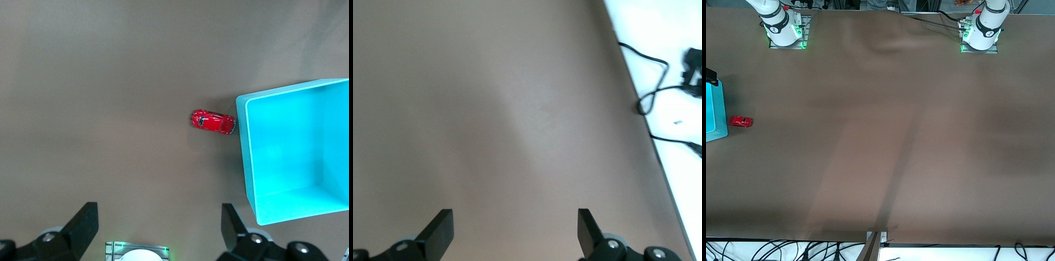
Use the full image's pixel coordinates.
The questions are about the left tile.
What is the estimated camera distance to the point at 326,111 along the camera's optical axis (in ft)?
1.744

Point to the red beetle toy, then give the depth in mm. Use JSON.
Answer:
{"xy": [214, 122], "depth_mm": 507}

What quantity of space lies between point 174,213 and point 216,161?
0.202m

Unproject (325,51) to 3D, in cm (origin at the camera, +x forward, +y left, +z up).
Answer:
(49.2, -35.2, 18.9)

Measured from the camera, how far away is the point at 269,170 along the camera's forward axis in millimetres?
583

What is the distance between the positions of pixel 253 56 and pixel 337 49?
19.9 centimetres

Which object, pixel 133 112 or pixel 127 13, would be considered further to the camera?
pixel 133 112

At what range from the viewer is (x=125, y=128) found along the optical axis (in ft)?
1.762

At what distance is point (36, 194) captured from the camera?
59.0 centimetres

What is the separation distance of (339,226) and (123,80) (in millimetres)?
772

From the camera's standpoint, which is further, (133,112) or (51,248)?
(133,112)

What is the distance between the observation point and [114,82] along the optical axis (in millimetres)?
502

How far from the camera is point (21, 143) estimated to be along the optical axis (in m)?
0.543

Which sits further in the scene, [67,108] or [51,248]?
[67,108]

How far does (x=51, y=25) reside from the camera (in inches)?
18.17

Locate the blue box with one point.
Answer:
(243, 163)

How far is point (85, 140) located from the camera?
1.784 ft

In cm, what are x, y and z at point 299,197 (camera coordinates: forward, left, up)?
(56.6, -33.5, -18.2)

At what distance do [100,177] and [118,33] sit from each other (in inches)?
14.64
